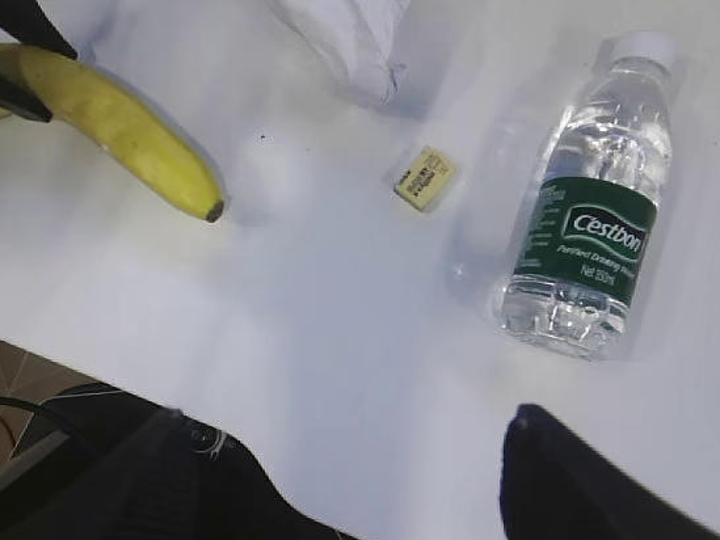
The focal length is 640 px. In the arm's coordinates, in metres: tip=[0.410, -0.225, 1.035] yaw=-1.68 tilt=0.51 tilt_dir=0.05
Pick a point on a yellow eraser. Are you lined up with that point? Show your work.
Yellow eraser: at (430, 171)
Spot straight below the gripper: (375, 366)
Error right in the image ≈ 0.034 m
Error up in the image ≈ 0.112 m
Image right, in the arm's axes = (cos(yaw), sin(yaw)) = (cos(-1.68), sin(-1.68)) = (-0.109, -0.994)
Image up, in the arm's axes = (-sin(yaw), cos(yaw)) = (0.994, -0.109)
Move = error right × image right + error up × image up = 0.034 × (-0.109, -0.994) + 0.112 × (0.994, -0.109) = (0.108, -0.046) m
New position = tip + move = (0.410, -0.225) + (0.108, -0.046) = (0.518, -0.271) m
Distance to move = √(0.108² + (-0.046)²) = 0.117 m
Lined up (within 0.02 m)? 0.117 ≥ 0.02, so no
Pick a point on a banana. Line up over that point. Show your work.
Banana: at (83, 98)
Spot straight below the gripper: (375, 366)
Error right in the image ≈ -0.160 m
Error up in the image ≈ 0.151 m
Image right, in the arm's axes = (cos(yaw), sin(yaw)) = (cos(-1.68), sin(-1.68)) = (-0.109, -0.994)
Image up, in the arm's axes = (-sin(yaw), cos(yaw)) = (0.994, -0.109)
Move = error right × image right + error up × image up = -0.160 × (-0.109, -0.994) + 0.151 × (0.994, -0.109) = (0.168, 0.143) m
New position = tip + move = (0.410, -0.225) + (0.168, 0.143) = (0.578, -0.082) m
Distance to move = √(0.168² + 0.143²) = 0.221 m
Lined up before moving (within 0.02 m)? 0.221 ≥ 0.02, so no
